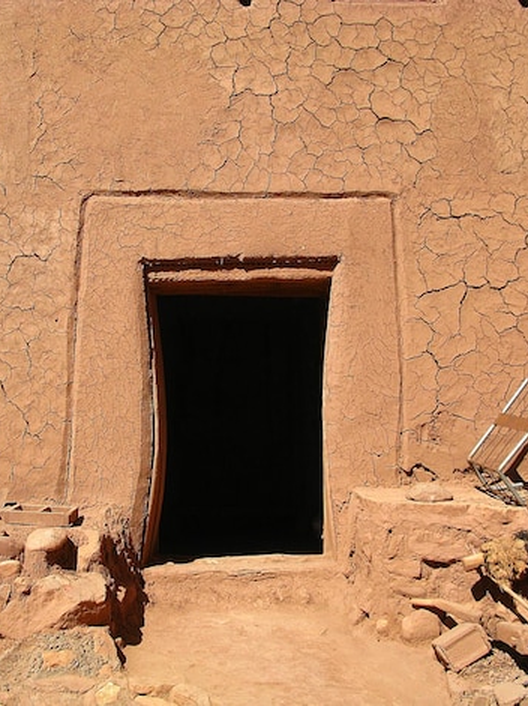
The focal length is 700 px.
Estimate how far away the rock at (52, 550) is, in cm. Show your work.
Edge pixels: (23, 553), (76, 553)
True span ≈ 26.0 cm
Apparent span = 76 - 23 = 53 px
Depth = focal length * true span / apparent span = 700 * 26.0 / 53 = 343.4 cm
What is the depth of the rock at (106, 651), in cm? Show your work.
Edge pixels: (94, 629), (119, 669)
True span ≈ 21.1 cm
Apparent span = sqrt((119 - 94)^2 + (669 - 629)^2) = 47 px
Depth = focal length * true span / apparent span = 700 * 21.1 / 47 = 314.3 cm
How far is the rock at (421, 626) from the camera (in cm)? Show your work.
Edge pixels: (400, 626), (441, 626)
True span ≈ 21.3 cm
Apparent span = 441 - 400 = 41 px
Depth = focal length * true span / apparent span = 700 * 21.3 / 41 = 363.7 cm
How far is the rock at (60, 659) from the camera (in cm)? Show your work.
Edge pixels: (41, 659), (75, 659)
True span ≈ 14.5 cm
Apparent span = 75 - 41 = 34 px
Depth = focal length * true span / apparent span = 700 * 14.5 / 34 = 298.5 cm
